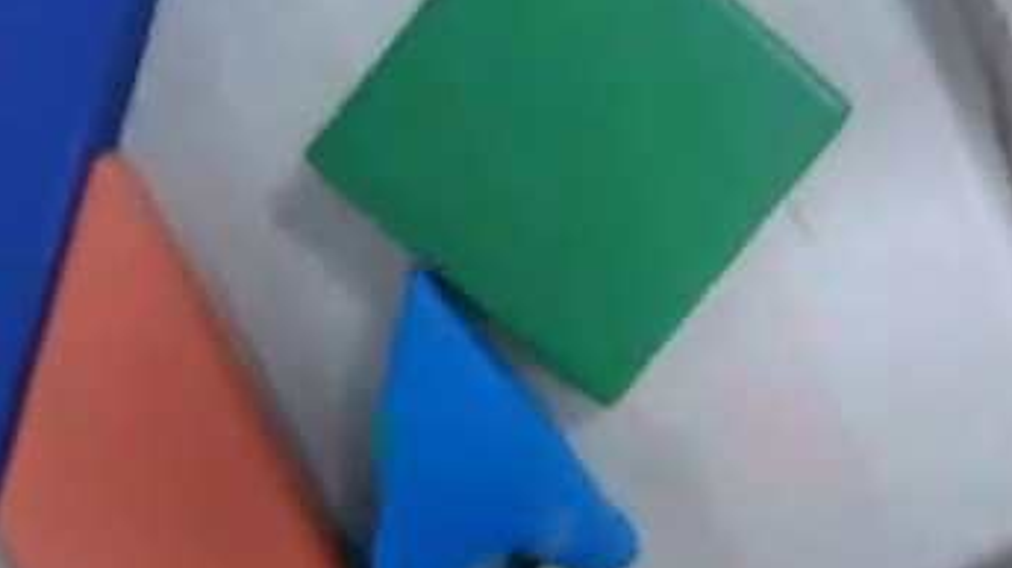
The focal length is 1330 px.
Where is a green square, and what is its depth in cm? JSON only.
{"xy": [583, 128], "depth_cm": 11.7}
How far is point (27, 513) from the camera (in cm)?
12.0
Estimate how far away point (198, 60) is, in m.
0.12
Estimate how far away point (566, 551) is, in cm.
12.1
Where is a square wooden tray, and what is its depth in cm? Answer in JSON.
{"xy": [969, 445], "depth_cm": 13.1}
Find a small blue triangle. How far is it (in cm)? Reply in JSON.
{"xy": [478, 475], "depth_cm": 12.0}
